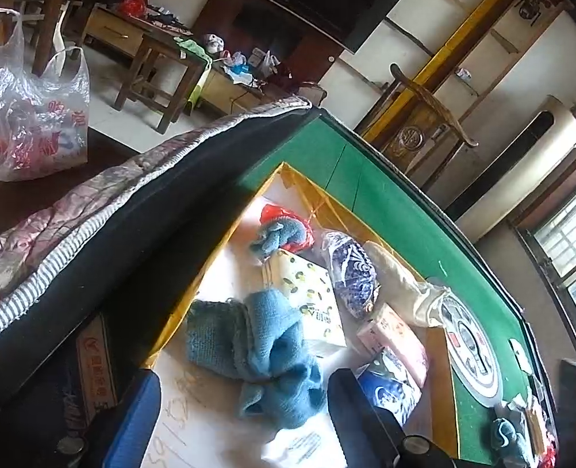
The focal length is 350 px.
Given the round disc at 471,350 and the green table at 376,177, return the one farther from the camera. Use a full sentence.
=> In terms of distance to the camera, between the round disc at 471,350 and the green table at 376,177 the larger belongs to the green table.
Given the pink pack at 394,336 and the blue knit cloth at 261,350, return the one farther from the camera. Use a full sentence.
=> In terms of distance to the camera, between the pink pack at 394,336 and the blue knit cloth at 261,350 the larger belongs to the pink pack.
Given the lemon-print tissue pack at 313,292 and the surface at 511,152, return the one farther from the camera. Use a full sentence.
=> In terms of distance to the camera, between the lemon-print tissue pack at 313,292 and the surface at 511,152 the larger belongs to the surface at 511,152.
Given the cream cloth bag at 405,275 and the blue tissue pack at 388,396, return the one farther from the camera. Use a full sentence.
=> In terms of distance to the camera, between the cream cloth bag at 405,275 and the blue tissue pack at 388,396 the larger belongs to the cream cloth bag.
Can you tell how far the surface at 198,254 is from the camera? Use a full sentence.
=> From the viewpoint of this photo, the surface at 198,254 is 23.4 centimeters away.
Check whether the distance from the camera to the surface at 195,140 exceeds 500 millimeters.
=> No
